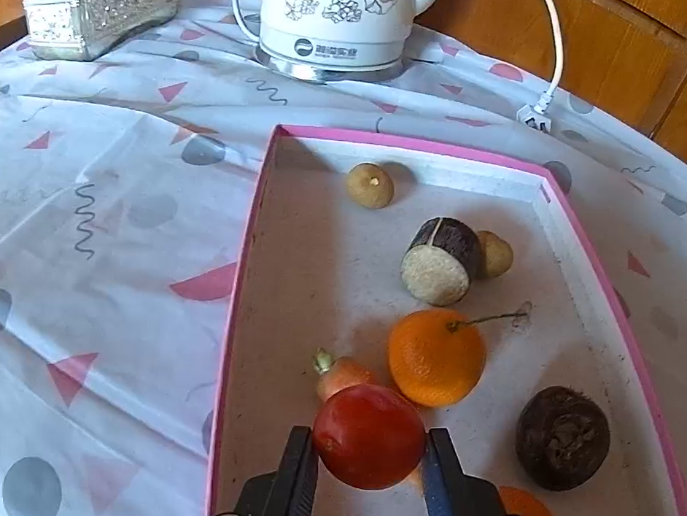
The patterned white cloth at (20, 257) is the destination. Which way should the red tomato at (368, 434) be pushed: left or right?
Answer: left
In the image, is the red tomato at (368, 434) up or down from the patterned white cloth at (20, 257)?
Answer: down
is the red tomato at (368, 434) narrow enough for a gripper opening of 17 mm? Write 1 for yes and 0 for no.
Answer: 0
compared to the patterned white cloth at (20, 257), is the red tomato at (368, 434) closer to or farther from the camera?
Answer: closer
